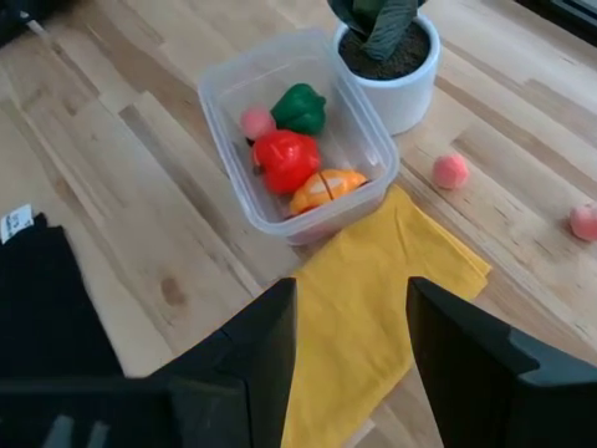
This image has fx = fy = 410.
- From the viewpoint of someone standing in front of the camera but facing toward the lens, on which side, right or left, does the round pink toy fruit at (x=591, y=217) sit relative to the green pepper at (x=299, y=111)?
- left
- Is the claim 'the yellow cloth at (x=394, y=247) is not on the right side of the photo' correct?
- no
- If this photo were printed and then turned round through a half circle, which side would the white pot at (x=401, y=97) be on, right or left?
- left
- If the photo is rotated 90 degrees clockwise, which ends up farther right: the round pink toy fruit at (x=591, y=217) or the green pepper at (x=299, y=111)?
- the green pepper
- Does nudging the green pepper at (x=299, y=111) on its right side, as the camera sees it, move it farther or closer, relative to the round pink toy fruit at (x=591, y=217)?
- farther
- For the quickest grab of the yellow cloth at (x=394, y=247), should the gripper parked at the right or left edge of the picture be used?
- right
